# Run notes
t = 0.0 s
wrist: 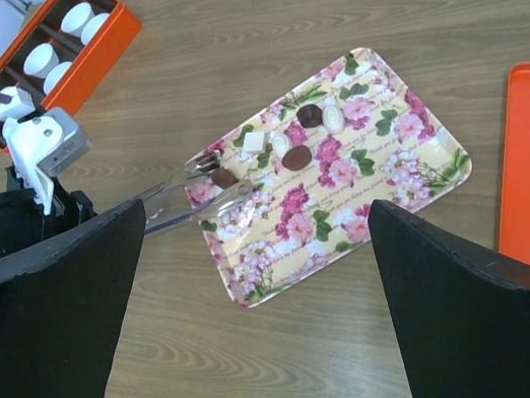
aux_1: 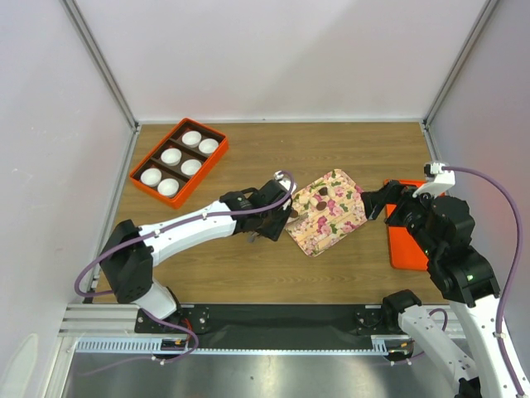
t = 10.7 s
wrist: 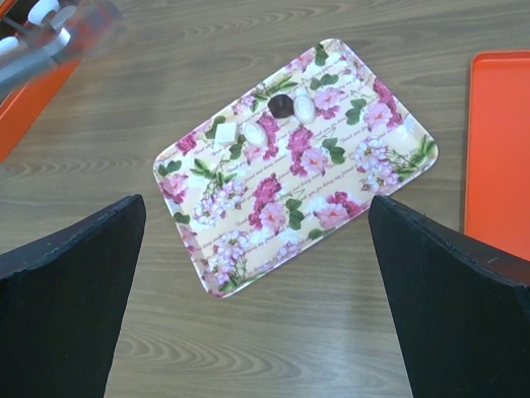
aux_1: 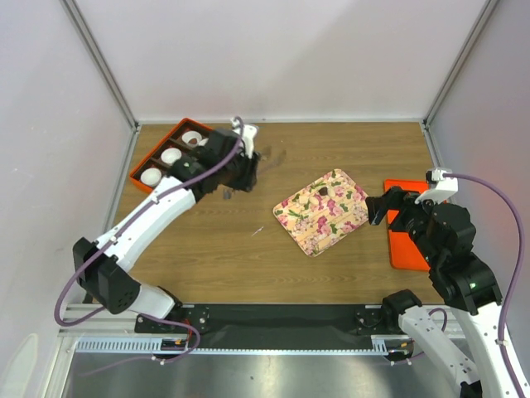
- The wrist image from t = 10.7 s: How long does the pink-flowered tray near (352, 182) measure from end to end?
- Somewhere around 11.7 in.
